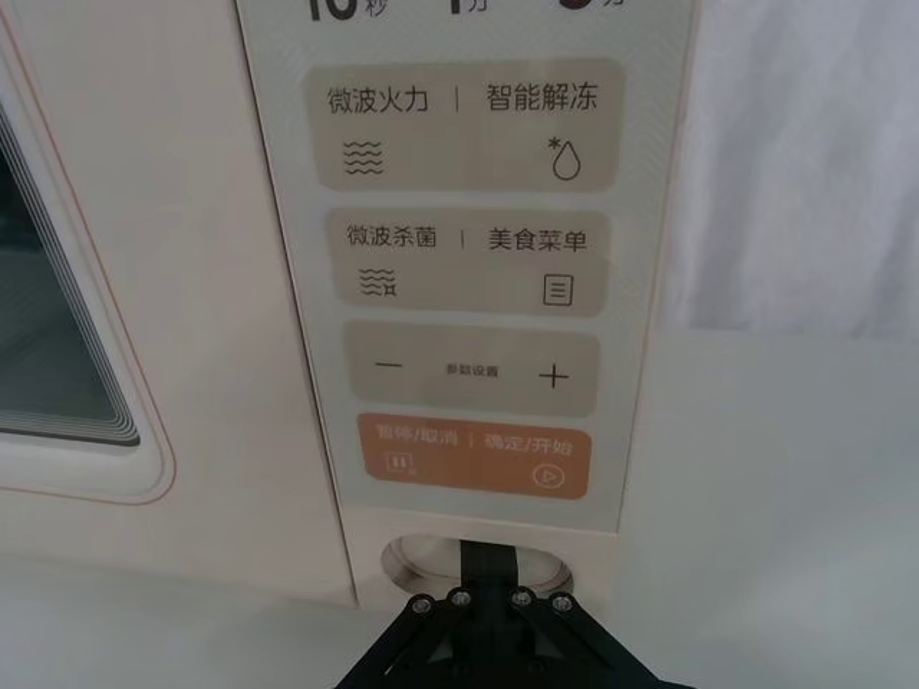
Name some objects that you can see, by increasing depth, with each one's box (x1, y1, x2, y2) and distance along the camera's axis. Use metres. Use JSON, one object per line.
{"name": "white microwave oven", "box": [0, 0, 919, 688], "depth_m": 0.128}
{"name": "white cloth", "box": [662, 0, 919, 337], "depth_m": 0.394}

